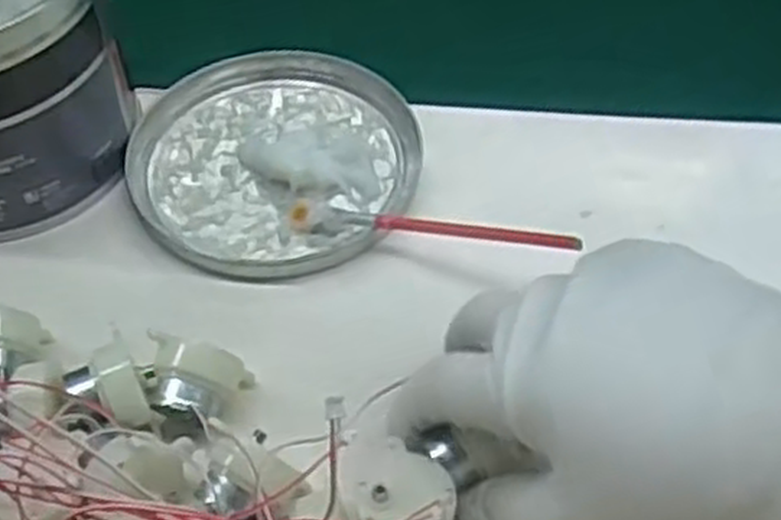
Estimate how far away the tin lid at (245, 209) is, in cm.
44.4
